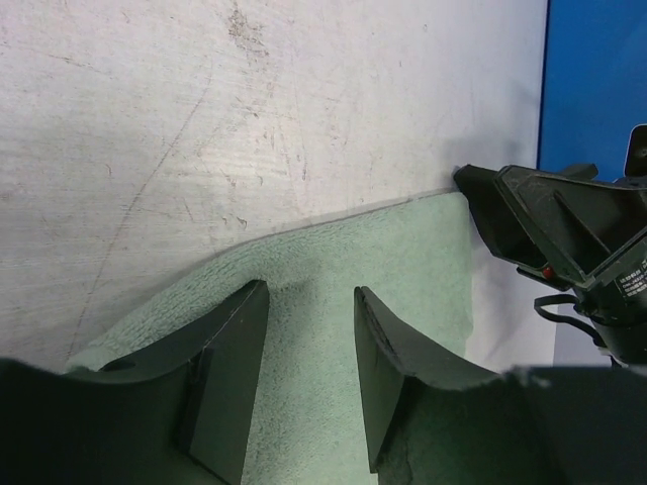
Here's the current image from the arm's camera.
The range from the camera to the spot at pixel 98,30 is 4.1 in.
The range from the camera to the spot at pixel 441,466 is 2.0 in.
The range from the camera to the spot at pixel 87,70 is 4.1 in.
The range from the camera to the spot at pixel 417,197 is 9.7 in.
